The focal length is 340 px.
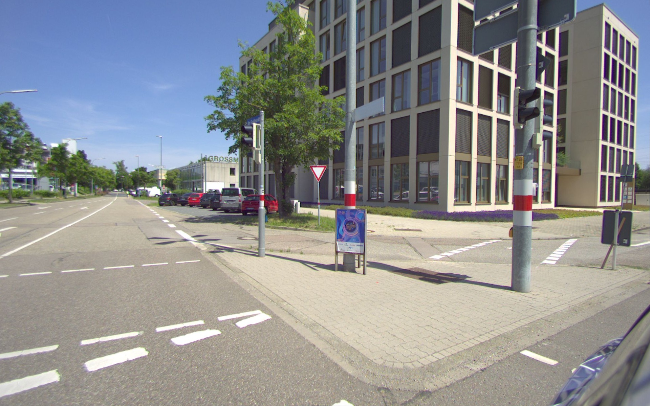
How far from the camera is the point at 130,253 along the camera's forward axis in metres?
8.53

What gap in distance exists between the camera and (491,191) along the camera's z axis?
26.3 m

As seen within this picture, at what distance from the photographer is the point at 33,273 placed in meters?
6.34

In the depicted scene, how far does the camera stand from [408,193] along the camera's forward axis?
26689mm

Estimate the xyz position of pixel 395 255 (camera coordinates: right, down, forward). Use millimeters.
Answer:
(1972, 1429, 8878)

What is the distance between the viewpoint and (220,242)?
10.7 meters

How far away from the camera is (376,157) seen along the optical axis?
2925cm

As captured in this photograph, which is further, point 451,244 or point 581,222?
point 581,222

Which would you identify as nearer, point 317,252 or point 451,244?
point 317,252

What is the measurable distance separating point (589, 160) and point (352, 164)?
30.2 meters

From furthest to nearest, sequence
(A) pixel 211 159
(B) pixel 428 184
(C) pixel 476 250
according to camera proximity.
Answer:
(A) pixel 211 159, (B) pixel 428 184, (C) pixel 476 250

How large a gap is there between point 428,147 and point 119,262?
21.7 m

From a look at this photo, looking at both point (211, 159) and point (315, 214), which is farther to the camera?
point (211, 159)

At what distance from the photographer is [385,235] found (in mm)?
13811

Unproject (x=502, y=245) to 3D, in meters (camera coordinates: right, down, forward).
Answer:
(6.05, 1.48, 11.17)

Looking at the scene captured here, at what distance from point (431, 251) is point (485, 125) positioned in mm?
20003

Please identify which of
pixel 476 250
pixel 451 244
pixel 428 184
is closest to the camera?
pixel 476 250

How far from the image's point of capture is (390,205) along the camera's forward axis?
27.5m

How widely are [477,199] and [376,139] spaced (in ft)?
31.7

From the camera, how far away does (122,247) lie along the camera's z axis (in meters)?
9.51

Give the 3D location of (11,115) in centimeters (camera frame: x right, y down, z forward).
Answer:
(-2712, -703, 2949)

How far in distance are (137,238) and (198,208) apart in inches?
798

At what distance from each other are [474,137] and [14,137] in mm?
39177
